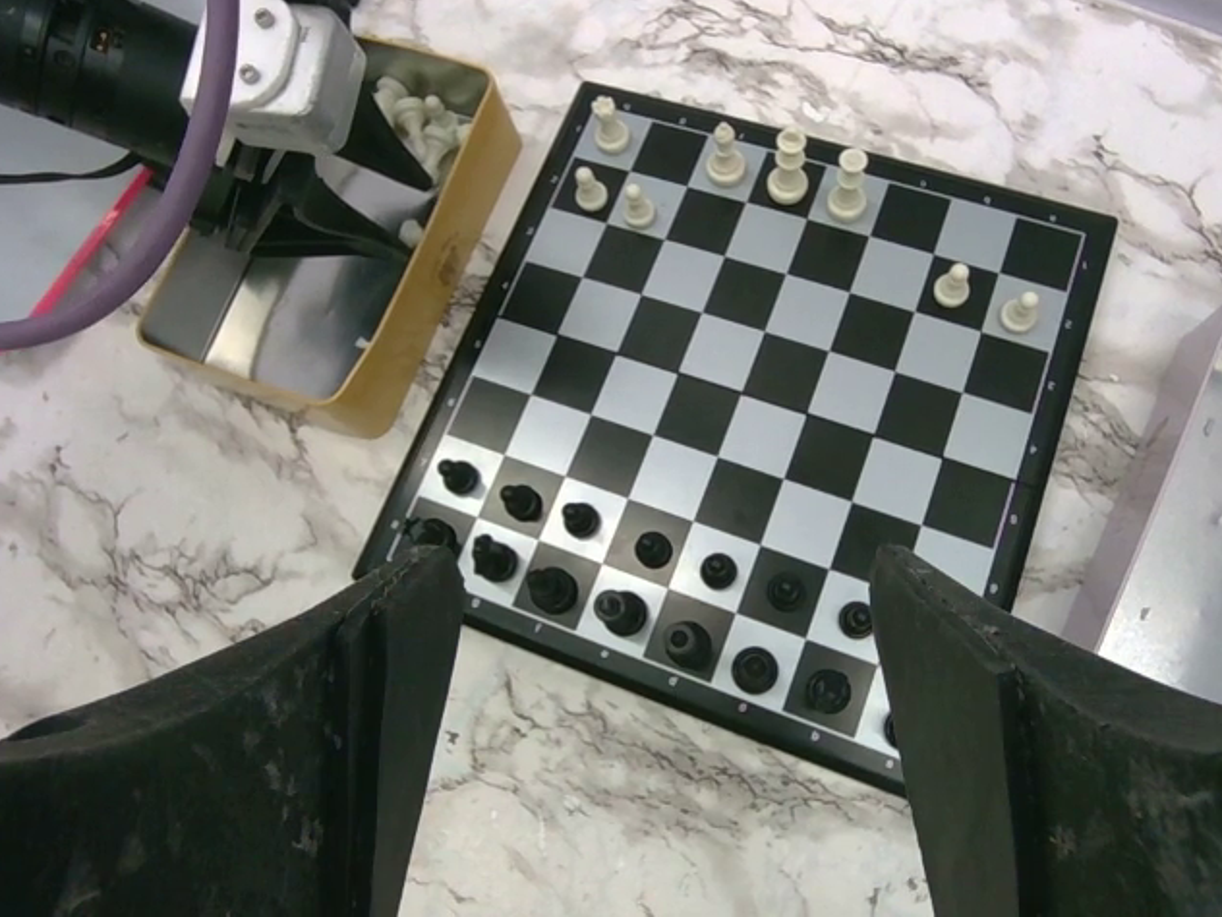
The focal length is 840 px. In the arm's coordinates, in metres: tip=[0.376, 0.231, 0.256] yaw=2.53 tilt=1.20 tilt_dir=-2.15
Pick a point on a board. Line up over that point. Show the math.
Board: at (718, 380)
Where the gripper would land: (726, 669)
Error right in the image ≈ 0.000 m
Error up in the image ≈ 0.131 m
Image right, in the arm's axes = (cos(yaw), sin(yaw)) = (cos(2.53), sin(2.53)) = (-0.819, 0.574)
Image up, in the arm's axes = (-sin(yaw), cos(yaw)) = (-0.574, -0.819)
Move = error right × image right + error up × image up = 0.000 × (-0.819, 0.574) + 0.131 × (-0.574, -0.819) = (-0.075, -0.107) m
New position = tip + move = (0.376, 0.231) + (-0.075, -0.107) = (0.301, 0.124) m
Length of the move = √((-0.075)² + (-0.107)²) = 0.131 m
Lined up before moving (within 0.02 m)? 0.131 ≥ 0.02, so no
